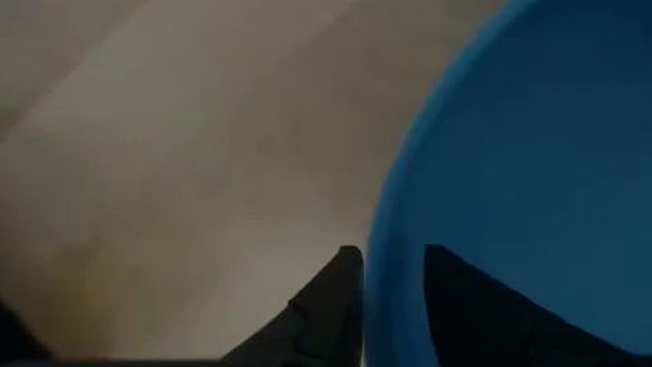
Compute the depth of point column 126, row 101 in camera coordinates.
16.1 cm
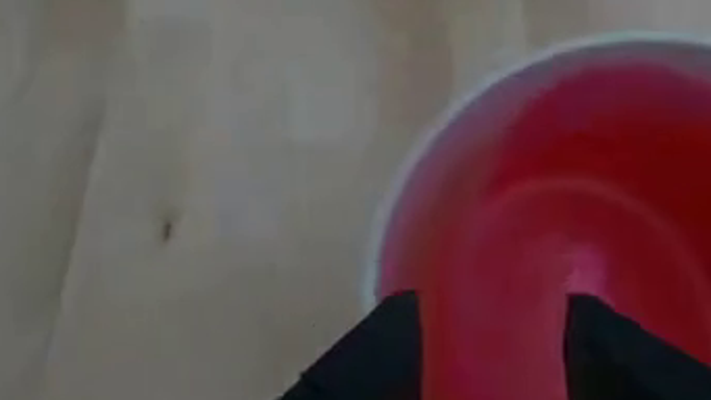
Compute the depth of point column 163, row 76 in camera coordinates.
35.4 cm
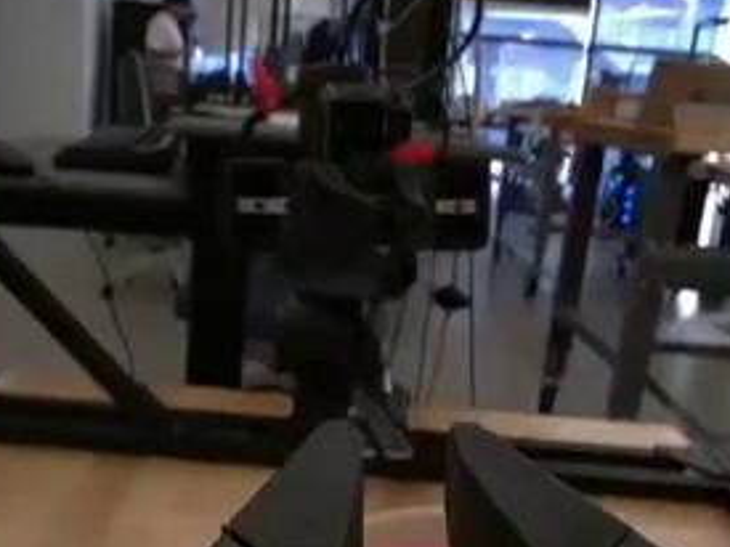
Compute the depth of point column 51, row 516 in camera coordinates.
64.4 cm
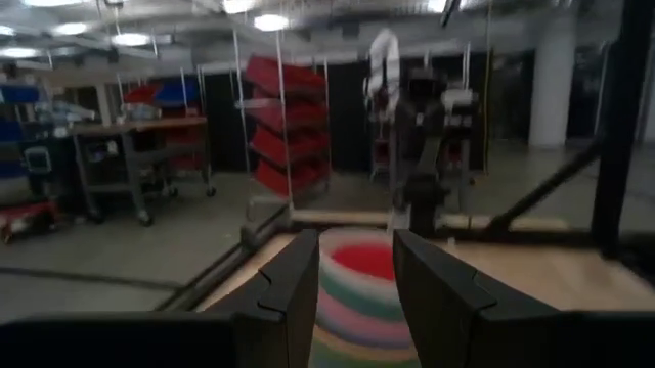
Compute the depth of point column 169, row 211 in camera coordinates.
363.3 cm
